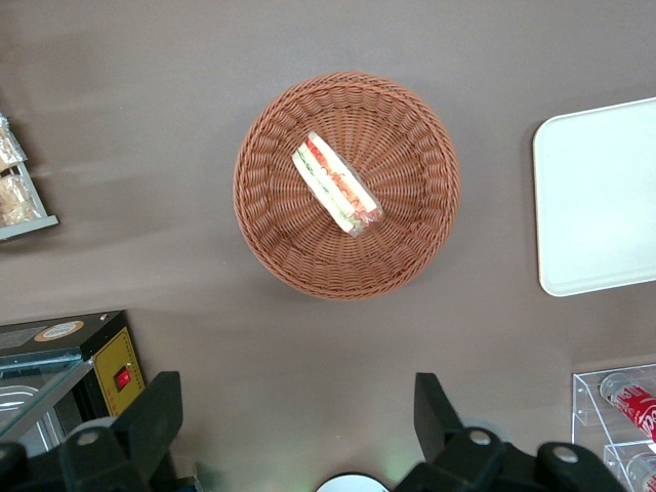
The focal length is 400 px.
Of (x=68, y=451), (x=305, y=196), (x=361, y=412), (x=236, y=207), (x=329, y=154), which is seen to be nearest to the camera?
(x=68, y=451)

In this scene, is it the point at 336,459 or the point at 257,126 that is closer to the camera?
the point at 257,126

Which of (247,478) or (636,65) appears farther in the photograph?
(247,478)

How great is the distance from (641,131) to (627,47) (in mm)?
112

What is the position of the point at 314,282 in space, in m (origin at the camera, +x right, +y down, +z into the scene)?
(-0.023, 0.043, 0.556)

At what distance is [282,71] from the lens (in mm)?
525

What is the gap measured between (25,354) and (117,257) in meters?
0.17

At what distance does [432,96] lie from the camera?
53.4 cm

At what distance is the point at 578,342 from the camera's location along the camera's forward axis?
63.3 cm

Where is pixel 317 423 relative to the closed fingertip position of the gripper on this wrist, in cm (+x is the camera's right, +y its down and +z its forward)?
(-1.1, 24.0, 50.8)

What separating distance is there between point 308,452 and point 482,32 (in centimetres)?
69.9

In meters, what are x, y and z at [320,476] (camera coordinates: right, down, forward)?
(-0.019, 0.398, 0.701)

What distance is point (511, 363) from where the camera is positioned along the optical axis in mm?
643

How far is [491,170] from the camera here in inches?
22.07

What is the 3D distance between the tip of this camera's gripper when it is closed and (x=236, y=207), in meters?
0.39

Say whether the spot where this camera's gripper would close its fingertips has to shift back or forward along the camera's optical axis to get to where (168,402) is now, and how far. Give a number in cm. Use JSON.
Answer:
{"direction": "back", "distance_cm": 2.6}

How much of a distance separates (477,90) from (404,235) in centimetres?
21.7

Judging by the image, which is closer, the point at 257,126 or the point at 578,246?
the point at 257,126

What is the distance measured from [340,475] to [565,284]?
1.612ft

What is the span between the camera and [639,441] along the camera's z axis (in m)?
0.63

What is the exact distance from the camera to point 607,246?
590 millimetres

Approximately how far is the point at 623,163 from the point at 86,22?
74.9 centimetres

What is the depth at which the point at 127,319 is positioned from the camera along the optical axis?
62.0 cm

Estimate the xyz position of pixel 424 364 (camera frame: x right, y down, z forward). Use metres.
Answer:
(0.152, 0.183, 0.643)

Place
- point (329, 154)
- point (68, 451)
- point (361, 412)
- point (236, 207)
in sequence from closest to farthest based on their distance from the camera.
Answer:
point (68, 451) → point (329, 154) → point (236, 207) → point (361, 412)

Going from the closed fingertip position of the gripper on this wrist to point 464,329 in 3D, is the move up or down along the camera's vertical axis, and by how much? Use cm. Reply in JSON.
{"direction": "down", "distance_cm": 7.1}

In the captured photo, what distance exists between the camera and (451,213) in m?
0.52
